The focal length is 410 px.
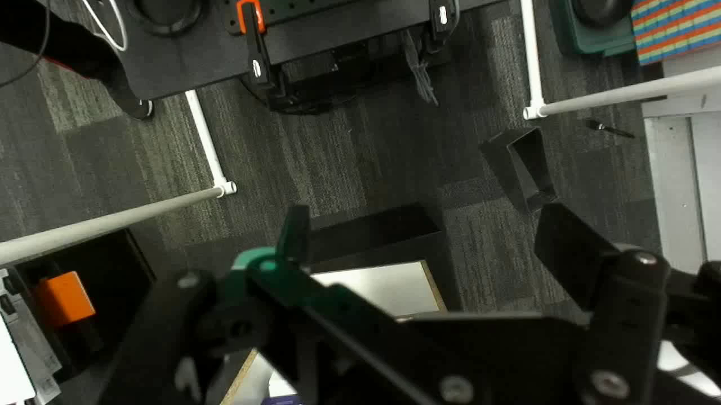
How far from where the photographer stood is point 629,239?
1.49 meters

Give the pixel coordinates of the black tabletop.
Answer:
(191,62)

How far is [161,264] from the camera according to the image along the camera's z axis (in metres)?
1.56

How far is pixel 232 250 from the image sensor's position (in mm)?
1542
